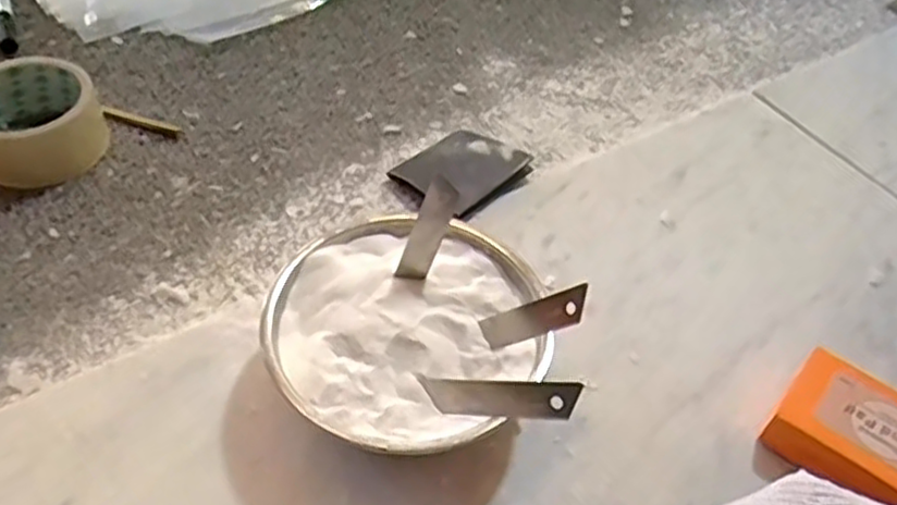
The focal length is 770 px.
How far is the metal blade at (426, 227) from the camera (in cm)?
42.7
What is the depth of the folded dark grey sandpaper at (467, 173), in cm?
54.6
